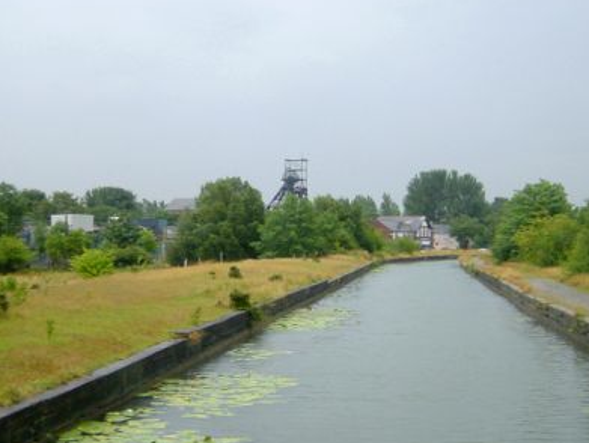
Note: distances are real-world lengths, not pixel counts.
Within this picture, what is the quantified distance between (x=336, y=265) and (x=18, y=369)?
190 ft

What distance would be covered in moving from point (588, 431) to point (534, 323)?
55.7ft

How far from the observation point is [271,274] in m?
47.6

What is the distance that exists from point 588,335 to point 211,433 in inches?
498

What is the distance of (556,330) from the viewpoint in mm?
24907

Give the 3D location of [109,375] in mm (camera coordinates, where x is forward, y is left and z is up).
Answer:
(12700, 2479, -2067)

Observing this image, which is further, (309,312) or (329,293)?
(329,293)

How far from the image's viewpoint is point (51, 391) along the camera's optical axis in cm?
1096

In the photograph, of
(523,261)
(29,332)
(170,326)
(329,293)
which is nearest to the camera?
(29,332)

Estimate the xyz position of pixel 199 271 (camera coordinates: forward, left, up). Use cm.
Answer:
(4794, 478, -255)

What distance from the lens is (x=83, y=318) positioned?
67.1 feet

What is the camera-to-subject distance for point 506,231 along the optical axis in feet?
251

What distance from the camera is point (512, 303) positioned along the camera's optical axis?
3685cm

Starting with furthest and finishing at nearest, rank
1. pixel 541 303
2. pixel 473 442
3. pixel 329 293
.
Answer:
pixel 329 293 → pixel 541 303 → pixel 473 442

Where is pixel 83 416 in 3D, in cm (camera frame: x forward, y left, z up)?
(1158, 258, -238)

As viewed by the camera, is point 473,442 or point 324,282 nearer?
point 473,442

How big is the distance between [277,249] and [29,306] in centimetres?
5554

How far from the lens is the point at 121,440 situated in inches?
411

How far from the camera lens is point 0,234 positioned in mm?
79990

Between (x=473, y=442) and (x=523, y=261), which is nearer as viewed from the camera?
(x=473, y=442)

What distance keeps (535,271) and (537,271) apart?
0.19 m

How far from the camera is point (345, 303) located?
36806 mm

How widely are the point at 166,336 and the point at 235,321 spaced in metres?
5.35
